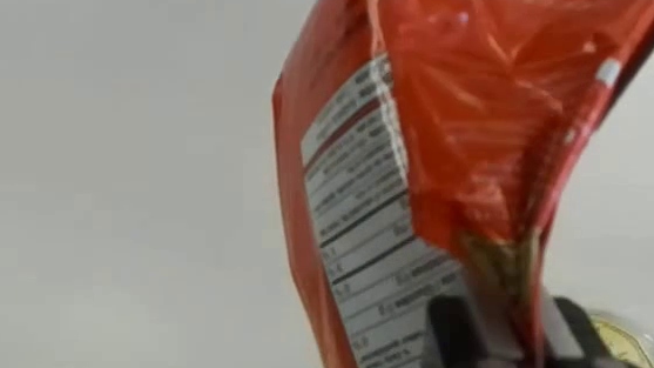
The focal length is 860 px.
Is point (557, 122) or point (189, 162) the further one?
point (189, 162)

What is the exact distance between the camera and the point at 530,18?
6.12 inches

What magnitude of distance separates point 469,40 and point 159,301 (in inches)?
11.87

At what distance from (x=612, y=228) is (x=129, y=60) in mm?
232

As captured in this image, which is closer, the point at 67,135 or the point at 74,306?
the point at 67,135

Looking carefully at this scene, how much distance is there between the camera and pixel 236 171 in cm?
37.1

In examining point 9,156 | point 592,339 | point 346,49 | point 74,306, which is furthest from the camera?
point 74,306

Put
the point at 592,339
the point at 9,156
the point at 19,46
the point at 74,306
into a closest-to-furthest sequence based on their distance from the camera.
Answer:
the point at 592,339
the point at 19,46
the point at 9,156
the point at 74,306

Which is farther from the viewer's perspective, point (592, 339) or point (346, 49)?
point (346, 49)

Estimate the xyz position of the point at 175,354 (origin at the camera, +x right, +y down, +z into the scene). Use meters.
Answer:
(-0.080, 0.090, 0.452)

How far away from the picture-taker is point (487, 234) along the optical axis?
0.151m

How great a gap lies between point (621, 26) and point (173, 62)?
0.214 m

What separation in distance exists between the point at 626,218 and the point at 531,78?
270mm

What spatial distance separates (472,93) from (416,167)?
0.016 m

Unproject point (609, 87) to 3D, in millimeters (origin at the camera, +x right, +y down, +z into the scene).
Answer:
(49, -17, 150)

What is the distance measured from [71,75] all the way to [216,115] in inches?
2.27

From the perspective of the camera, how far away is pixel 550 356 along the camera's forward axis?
0.449 ft

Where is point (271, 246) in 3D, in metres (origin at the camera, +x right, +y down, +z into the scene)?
(-0.026, 0.029, 0.402)

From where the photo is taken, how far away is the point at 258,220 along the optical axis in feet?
1.280

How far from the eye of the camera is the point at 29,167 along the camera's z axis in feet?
1.196

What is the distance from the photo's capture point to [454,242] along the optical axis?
15.2 centimetres

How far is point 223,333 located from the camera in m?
0.442

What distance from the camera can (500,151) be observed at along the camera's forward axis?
0.499ft
